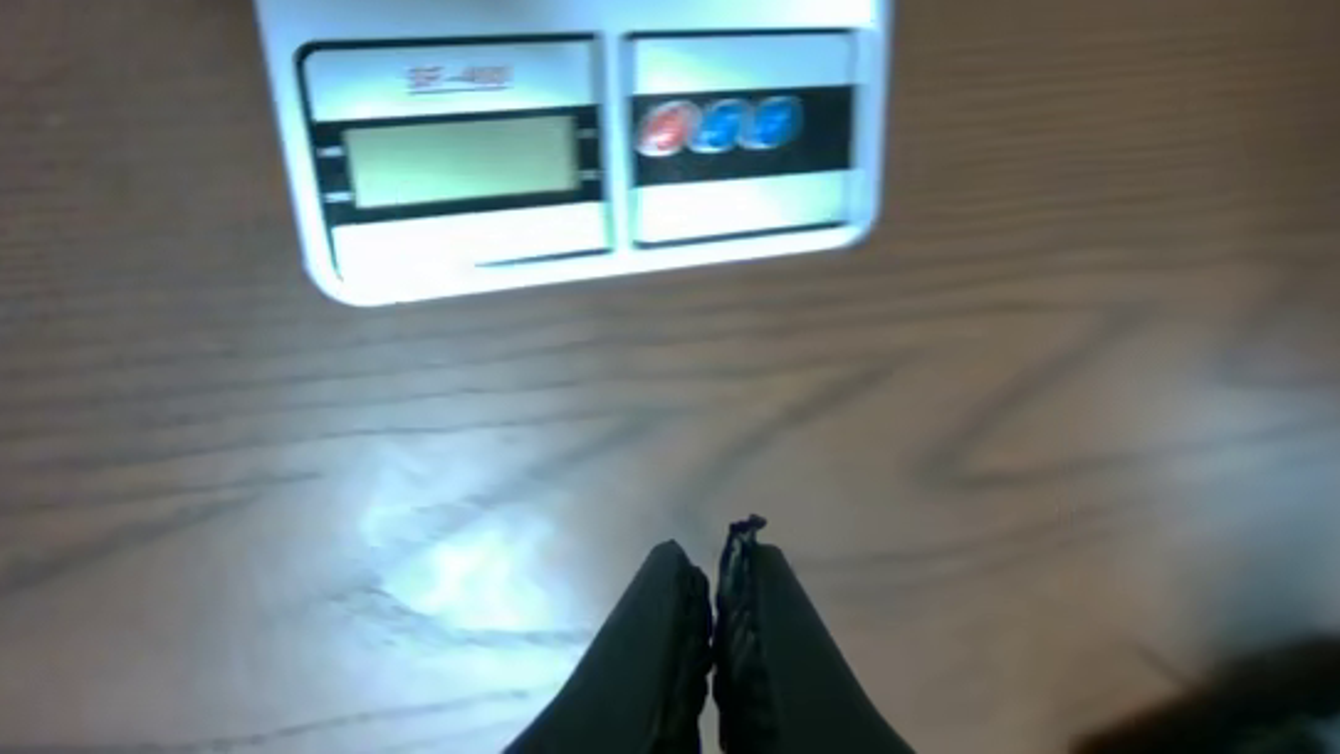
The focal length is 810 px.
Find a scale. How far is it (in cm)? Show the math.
Position in the image: (577, 40)
Endpoints: (273, 85), (886, 85)
Size in pixels = 886 − 273 = 613 px
Real size ≈ 15.2 cm
Distance = focal length × real size / size in pixels = 810 × 15.2 / 613 = 20.1 cm
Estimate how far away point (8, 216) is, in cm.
17.7
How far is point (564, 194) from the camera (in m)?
0.202
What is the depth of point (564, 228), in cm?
20.5
